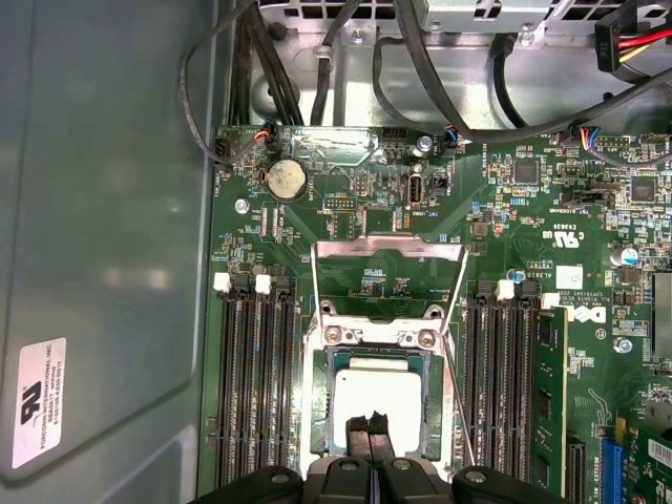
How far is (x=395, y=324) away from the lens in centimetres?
20.4

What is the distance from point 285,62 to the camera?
0.241 meters

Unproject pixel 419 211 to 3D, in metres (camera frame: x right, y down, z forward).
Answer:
(0.044, -0.024, 0.214)

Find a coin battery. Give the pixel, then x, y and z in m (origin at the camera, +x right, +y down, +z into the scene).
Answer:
(284, 181), at (-0.026, -0.039, 0.213)

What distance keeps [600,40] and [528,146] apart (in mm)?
53

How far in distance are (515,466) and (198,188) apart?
20.9 centimetres

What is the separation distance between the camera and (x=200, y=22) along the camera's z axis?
0.660 ft

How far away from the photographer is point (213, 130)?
22.0 cm

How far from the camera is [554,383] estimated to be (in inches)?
7.13

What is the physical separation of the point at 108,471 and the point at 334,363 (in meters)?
0.104

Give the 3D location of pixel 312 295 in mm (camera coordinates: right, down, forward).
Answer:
(-11, 19, 216)

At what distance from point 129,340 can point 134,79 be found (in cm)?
9.5

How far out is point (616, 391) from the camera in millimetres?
203

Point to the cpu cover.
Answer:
(390, 247)

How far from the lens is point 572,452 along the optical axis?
194 mm

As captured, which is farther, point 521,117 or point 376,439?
point 521,117

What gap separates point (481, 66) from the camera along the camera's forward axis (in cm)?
22.9

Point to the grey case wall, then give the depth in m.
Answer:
(104, 210), 0.134 m

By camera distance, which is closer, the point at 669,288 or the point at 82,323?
the point at 82,323
